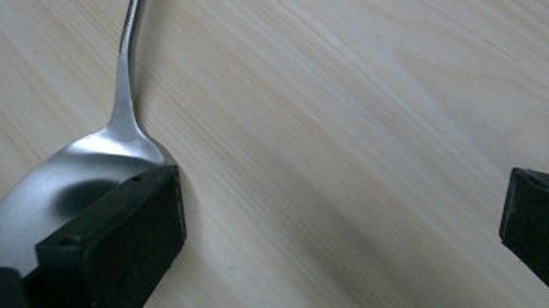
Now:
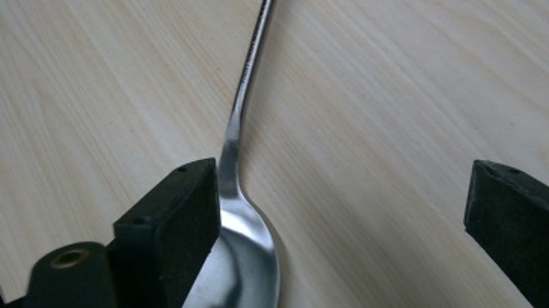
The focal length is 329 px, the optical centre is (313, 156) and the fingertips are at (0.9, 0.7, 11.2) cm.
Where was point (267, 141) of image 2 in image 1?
[162, 81]
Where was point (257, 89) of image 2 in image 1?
[146, 34]
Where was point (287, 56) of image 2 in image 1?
[176, 4]
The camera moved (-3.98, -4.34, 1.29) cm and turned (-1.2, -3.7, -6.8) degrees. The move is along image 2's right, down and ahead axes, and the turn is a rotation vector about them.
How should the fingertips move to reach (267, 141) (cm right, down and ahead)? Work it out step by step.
In image 1: (162, 81)
Lens distortion: small
With the camera's turn undone = (162, 81) rotated by (1.2, 3.7, 6.8) degrees = (196, 60)
Shift in y = 60 - 141 = -81 px
Pixels from centre = 60 - 156 = -96 px
Depth = (focal length × move down - pixels from centre × move ahead) / shift = (329 × (-4.34) - (-96) × 1.29) / (-81) = (-1427.86 - (-123.84)) / (-81) = -1304.02 / (-81) = 16.1 cm
Right of the camera = (x - centre x) × depth / focal length = (267 - 313) × 16.1 / 329 = -2.3 cm
Down from the camera = (y - centre y) × depth / focal length = (141 - 156) × 16.1 / 329 = -0.7 cm
From the fingertips = (right, down, depth) - fingertips = (-2.3, -0.7, 16.1) - (0.9, 0.7, 11.2) = (-3.2, -1.4, 4.9) cm
Would the fingertips close on that exact spot? no
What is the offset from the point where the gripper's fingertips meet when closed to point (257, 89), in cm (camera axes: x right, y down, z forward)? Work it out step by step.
In image 1: (146, 34)
Lens distortion: small
With the camera's turn undone = (146, 34) rotated by (1.2, 3.7, 6.8) degrees = (186, 12)
Shift in y = 12 - 89 = -77 px
Pixels from centre = 12 - 156 = -144 px
Depth = (focal length × move down - pixels from centre × move ahead) / shift = (329 × (-4.34) - (-144) × 1.29) / (-77) = (-1427.86 - (-185.76)) / (-77) = -1242.1 / (-77) = 16.1 cm
Right of the camera = (x - centre x) × depth / focal length = (257 - 313) × 16.1 / 329 = -2.7 cm
Down from the camera = (y - centre y) × depth / focal length = (89 - 156) × 16.1 / 329 = -3.3 cm
From the fingertips = (right, down, depth) - fingertips = (-2.7, -3.3, 16.1) - (0.9, 0.7, 11.2) = (-3.6, -4.0, 4.9) cm
Would the fingertips close on that exact spot? no
